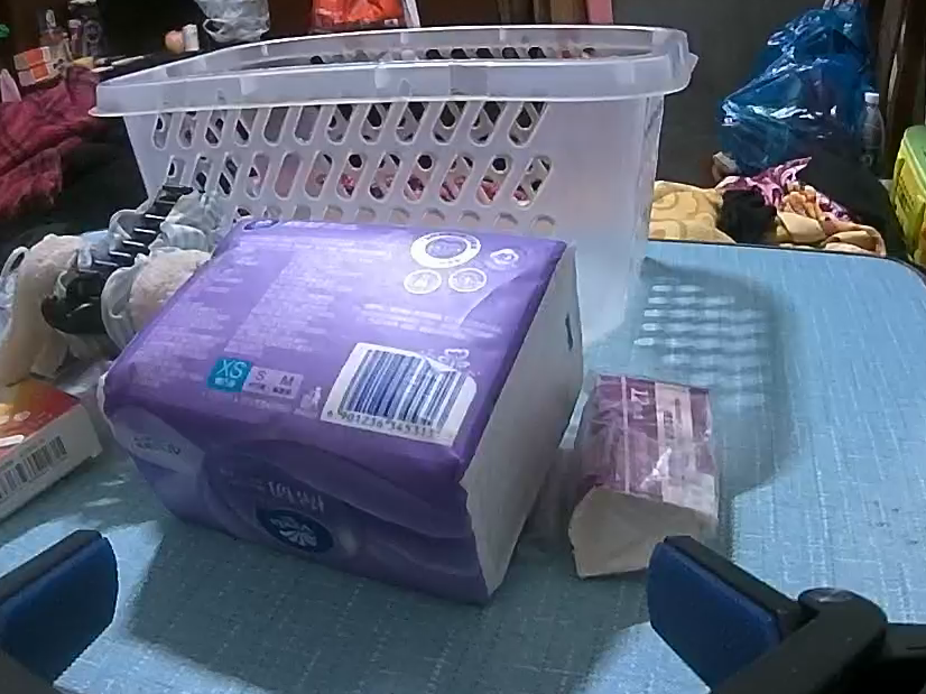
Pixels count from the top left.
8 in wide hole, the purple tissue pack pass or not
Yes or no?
Yes.
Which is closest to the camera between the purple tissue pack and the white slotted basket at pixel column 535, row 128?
purple tissue pack
